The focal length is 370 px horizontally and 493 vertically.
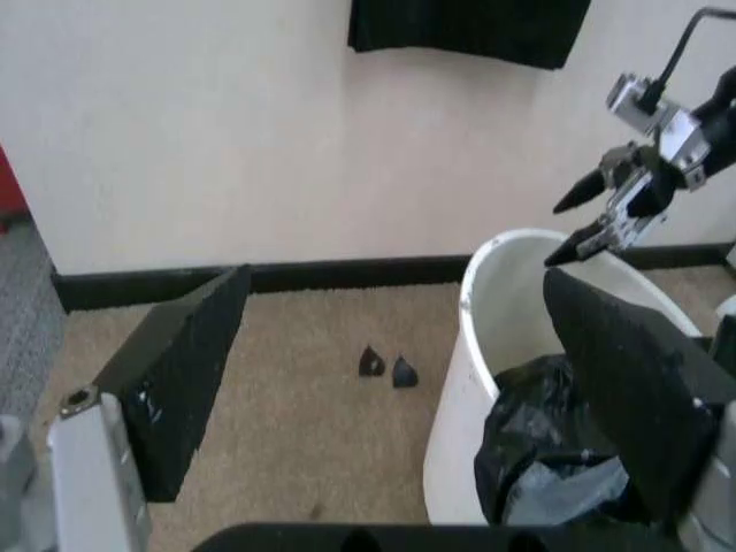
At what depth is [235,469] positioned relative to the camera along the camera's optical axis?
0.511 m

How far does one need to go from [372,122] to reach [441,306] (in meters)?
0.319

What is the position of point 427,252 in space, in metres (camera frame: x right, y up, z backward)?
(0.122, 0.042, -0.741)

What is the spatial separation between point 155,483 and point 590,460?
0.763 ft

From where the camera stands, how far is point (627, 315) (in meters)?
0.094

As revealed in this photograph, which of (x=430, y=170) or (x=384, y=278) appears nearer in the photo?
(x=430, y=170)

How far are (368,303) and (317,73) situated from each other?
0.335 m

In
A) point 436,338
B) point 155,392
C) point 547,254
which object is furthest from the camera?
point 436,338

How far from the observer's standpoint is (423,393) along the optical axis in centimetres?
63.2

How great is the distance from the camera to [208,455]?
0.516 metres

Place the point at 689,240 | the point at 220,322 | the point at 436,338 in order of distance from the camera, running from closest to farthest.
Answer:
the point at 220,322, the point at 436,338, the point at 689,240

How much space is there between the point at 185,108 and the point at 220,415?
0.329 meters

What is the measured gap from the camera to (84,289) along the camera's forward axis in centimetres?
60.0

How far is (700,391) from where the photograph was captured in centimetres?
7.4

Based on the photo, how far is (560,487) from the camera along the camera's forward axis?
0.697 feet

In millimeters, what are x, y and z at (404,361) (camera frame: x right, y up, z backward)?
(67, -107, -655)

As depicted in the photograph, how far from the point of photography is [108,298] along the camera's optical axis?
2.027ft

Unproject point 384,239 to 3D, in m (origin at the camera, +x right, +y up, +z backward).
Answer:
(0.035, 0.057, -0.698)

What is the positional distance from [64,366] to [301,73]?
485 millimetres

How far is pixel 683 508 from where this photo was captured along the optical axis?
0.076 m

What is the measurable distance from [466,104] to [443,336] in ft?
1.029

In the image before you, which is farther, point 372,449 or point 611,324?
point 372,449

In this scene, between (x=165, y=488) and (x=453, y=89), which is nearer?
(x=165, y=488)
